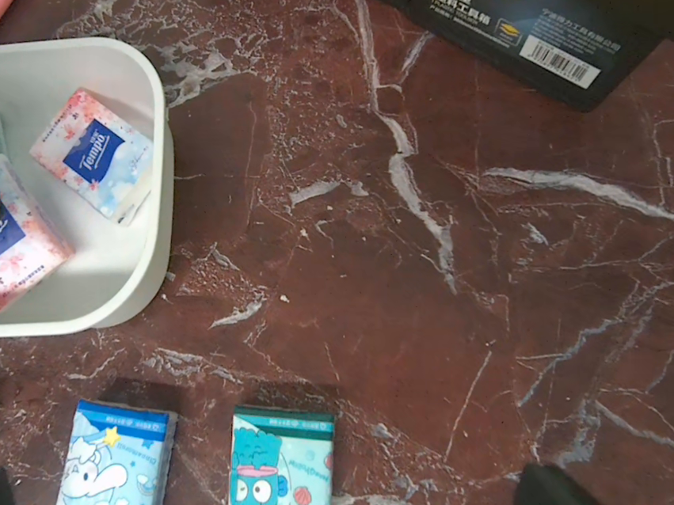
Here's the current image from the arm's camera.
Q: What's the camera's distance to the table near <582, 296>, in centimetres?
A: I'd estimate 33.2 centimetres.
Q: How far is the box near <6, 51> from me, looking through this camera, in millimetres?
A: 293 millimetres or so.
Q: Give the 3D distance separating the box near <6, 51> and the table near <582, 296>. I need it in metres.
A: ~0.368 metres
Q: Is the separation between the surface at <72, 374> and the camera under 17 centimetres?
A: No
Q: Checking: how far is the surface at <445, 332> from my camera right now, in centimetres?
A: The surface at <445, 332> sits about 32.5 centimetres away.
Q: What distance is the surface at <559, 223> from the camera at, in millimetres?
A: About 342 millimetres.
